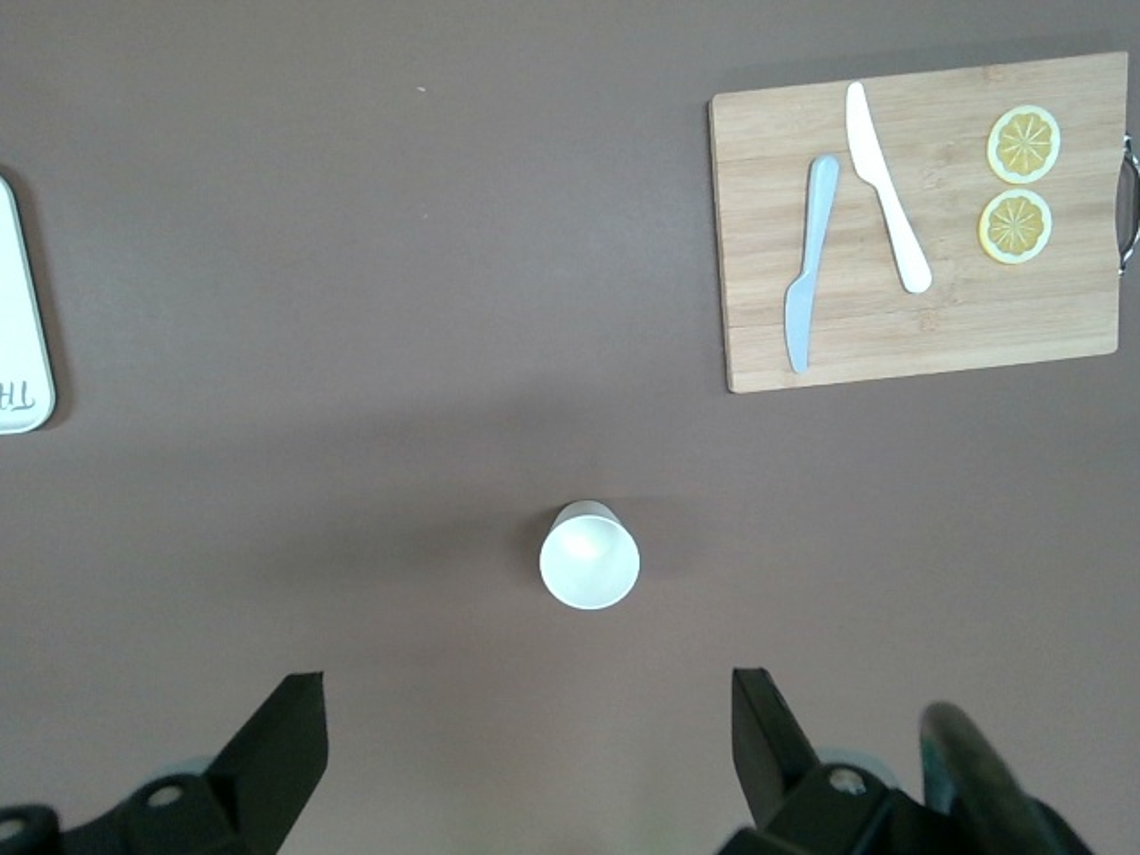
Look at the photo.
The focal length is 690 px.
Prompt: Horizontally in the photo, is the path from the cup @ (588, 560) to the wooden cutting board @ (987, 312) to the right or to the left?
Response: right

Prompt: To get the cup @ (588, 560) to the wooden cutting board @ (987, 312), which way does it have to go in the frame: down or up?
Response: up

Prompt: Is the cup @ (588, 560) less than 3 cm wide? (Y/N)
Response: N

